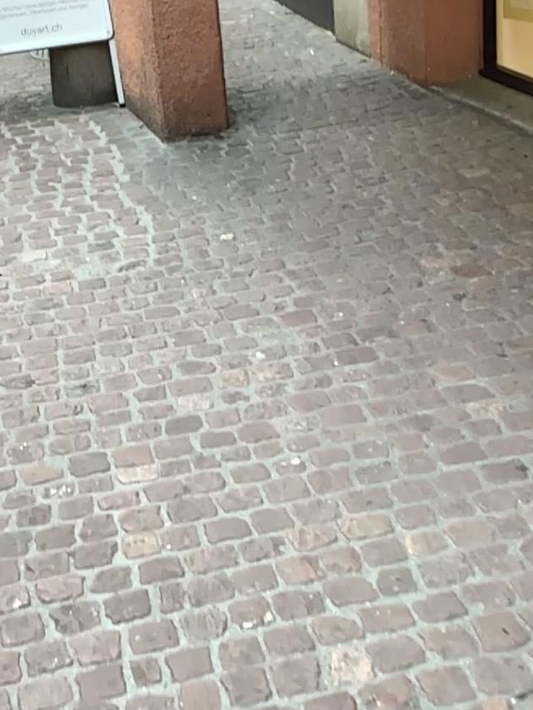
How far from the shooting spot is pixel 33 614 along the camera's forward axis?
8.69 ft

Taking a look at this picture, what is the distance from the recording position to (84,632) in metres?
2.58

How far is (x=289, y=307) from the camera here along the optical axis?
391 cm

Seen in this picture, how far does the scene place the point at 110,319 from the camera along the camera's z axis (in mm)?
3939

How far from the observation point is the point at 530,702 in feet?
7.50

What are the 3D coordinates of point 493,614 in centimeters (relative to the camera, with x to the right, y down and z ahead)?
(42, 48, 252)

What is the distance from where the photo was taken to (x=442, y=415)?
325 cm

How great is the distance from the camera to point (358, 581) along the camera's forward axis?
2.65 metres

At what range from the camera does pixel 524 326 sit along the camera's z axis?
12.0 ft

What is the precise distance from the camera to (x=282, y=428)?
10.7ft

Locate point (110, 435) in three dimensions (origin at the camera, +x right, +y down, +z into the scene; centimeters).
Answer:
(-38, 20, 331)
